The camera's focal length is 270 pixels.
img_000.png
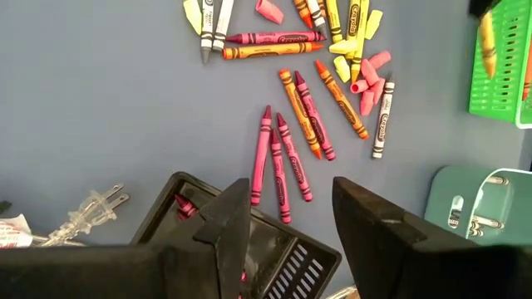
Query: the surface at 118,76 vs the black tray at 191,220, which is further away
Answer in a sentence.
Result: It would be the surface at 118,76.
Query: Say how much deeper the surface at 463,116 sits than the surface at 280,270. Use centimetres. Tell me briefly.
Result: Around 4.9 cm, I think.
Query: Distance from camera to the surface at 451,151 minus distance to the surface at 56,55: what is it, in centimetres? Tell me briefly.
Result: By about 12.1 cm.
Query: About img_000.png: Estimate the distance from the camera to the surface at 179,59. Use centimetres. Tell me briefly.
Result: Approximately 21.8 cm.
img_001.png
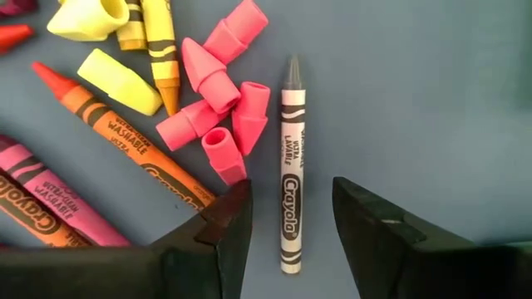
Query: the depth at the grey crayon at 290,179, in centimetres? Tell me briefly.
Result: About 10.2 cm.
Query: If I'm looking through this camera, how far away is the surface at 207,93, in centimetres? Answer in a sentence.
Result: Its depth is about 8.6 cm.
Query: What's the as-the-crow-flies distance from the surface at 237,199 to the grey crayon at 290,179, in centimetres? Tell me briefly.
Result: roughly 2.6 cm
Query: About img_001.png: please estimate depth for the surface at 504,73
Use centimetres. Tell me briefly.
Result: About 11.0 cm from the camera.
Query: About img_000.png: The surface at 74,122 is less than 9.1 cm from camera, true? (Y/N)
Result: N.
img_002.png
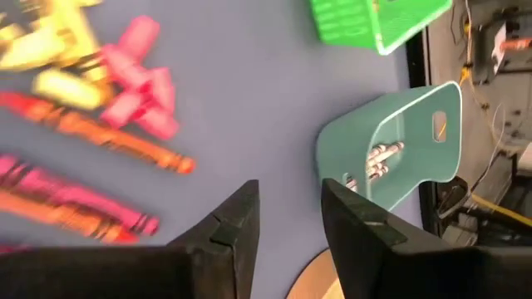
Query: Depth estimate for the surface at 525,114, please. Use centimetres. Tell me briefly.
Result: Roughly 355.6 cm from the viewpoint.
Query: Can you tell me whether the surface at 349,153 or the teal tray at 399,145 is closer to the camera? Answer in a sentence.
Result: I'd say the surface at 349,153.
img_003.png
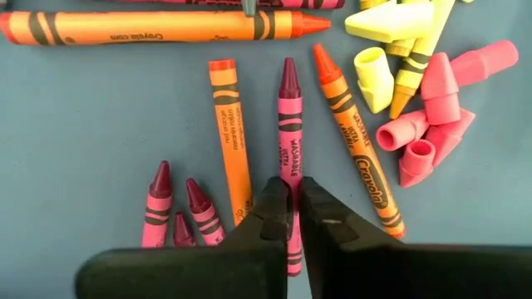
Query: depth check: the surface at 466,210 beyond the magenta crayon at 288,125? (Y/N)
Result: Y.
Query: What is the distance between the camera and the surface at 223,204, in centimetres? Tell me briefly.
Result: 10.9 cm.
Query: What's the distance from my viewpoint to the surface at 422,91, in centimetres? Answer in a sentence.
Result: I'd estimate 9.9 cm.
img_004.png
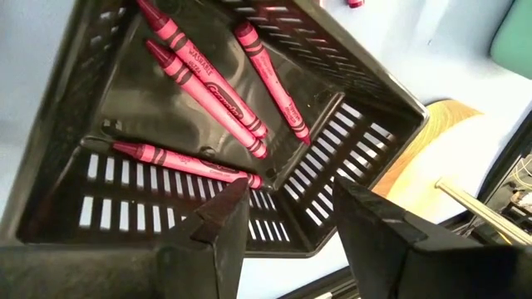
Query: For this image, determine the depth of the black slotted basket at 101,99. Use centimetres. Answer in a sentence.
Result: I'd say 12.0 cm.
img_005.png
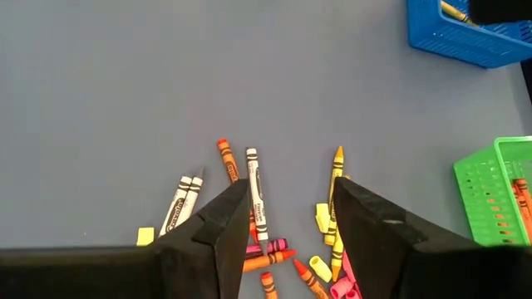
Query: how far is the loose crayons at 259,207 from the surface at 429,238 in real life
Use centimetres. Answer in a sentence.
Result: It's about 17.3 cm.
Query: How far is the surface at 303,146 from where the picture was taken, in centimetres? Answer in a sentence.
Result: It's roughly 25.9 cm from the lens.
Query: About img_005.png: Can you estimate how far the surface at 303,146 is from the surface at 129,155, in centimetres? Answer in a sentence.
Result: I get 15.2 cm.
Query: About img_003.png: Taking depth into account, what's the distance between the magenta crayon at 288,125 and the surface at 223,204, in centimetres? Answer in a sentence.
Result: I'd say 4.2 cm.
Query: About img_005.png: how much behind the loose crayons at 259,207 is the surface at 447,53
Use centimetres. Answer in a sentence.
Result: Depth difference is 9.9 cm.
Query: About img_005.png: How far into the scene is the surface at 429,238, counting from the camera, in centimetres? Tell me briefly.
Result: Close to 6.1 cm.
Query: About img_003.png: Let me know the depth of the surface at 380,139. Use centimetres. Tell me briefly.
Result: Estimated at 10.4 cm.
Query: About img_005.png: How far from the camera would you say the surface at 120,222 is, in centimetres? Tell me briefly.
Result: Close to 20.7 cm.
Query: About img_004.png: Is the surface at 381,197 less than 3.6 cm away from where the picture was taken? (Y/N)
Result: N.
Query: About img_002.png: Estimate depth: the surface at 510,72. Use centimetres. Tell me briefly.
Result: 265.1 cm from the camera.
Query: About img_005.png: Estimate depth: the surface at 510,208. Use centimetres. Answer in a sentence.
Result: I'd say 23.1 cm.
